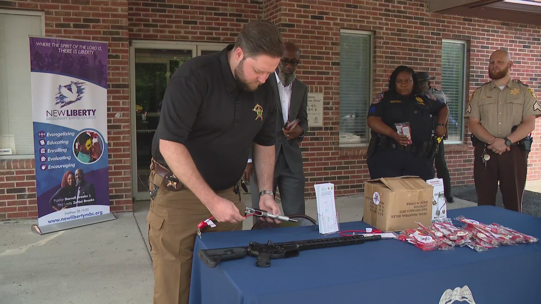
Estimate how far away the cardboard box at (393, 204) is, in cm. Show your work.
Opposite edges: (363, 204), (432, 204)
True span ~ 35.5 cm
Span in pixels = 432 - 363 = 69 px
Focal length ~ 430 px
Distance = focal length * true span / span in pixels = 430 * 35.5 / 69 = 221.2 cm
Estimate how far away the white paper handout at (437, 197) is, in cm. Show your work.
Opposite edges: (434, 178), (440, 220)
True span ~ 23.8 cm
Span in pixels = sqrt((440 - 434)**2 + (220 - 178)**2) = 42 px
Distance = focal length * true span / span in pixels = 430 * 23.8 / 42 = 243.7 cm
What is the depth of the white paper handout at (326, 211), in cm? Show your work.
Opposite edges: (323, 183), (329, 234)
True span ~ 25.2 cm
Span in pixels = sqrt((329 - 323)**2 + (234 - 183)**2) = 51 px
Distance = focal length * true span / span in pixels = 430 * 25.2 / 51 = 212.5 cm
